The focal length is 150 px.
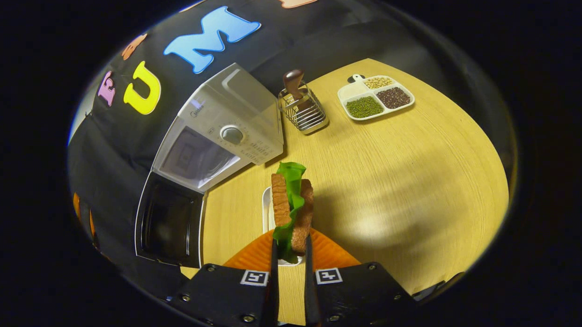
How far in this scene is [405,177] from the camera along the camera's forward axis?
17.1cm

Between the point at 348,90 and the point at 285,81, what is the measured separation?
20.6 centimetres

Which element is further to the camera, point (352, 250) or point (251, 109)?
point (251, 109)

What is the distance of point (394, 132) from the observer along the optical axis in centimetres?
21.1

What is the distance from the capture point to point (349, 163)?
0.243 m

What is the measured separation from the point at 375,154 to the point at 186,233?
0.724m

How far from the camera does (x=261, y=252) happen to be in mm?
89

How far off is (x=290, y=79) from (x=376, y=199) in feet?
0.735

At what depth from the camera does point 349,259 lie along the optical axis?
7.4 cm

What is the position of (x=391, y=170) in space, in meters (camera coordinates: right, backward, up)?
(0.153, -0.191, -0.010)

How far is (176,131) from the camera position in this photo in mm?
255

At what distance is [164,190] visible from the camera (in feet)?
1.284

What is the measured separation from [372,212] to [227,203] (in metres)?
0.389

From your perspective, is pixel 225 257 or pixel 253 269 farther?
pixel 225 257

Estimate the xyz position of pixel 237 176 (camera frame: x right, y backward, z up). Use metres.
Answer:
(-0.168, -0.444, -0.044)

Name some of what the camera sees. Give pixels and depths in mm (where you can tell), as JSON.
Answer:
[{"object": "microwave", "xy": [250, 113], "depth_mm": 275}, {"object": "sandwich", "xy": [292, 206]}, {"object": "small white plate", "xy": [267, 206], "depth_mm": 275}]

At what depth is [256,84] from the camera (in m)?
0.388
